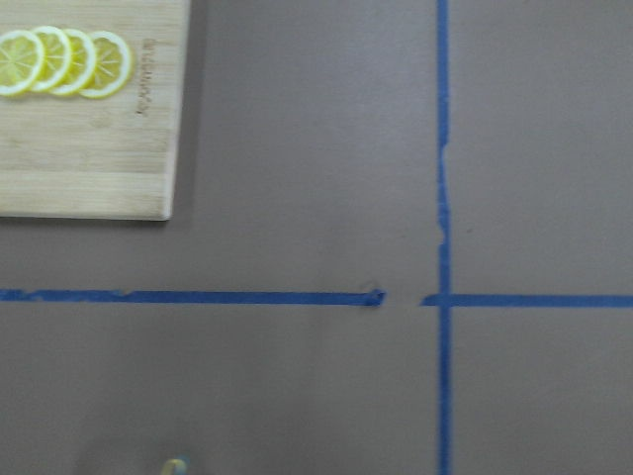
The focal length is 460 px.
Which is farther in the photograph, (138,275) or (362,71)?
(362,71)

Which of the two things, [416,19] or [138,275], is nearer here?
[138,275]

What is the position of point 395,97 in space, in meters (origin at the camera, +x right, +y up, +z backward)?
(0.068, 0.121, -0.400)

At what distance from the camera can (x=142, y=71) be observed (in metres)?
0.39

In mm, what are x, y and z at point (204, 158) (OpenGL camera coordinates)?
(-97, 66, -392)

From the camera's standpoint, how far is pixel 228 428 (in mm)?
363

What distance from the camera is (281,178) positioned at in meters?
0.39

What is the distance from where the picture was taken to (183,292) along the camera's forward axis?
0.38 meters

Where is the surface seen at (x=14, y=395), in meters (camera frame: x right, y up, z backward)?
(-0.244, -0.128, -0.367)

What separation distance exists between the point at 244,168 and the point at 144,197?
0.09m

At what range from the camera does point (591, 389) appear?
14.44 inches

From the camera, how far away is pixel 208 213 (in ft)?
1.27

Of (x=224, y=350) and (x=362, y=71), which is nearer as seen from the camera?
(x=224, y=350)

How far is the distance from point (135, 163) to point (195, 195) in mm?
54

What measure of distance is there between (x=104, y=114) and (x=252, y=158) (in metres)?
0.13

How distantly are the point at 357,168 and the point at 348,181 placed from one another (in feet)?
0.04

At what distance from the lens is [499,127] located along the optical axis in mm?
396

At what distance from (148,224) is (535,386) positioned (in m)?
0.34

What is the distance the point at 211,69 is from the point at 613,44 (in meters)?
0.36

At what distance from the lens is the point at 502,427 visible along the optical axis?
14.29 inches

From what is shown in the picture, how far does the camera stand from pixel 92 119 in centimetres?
38.3
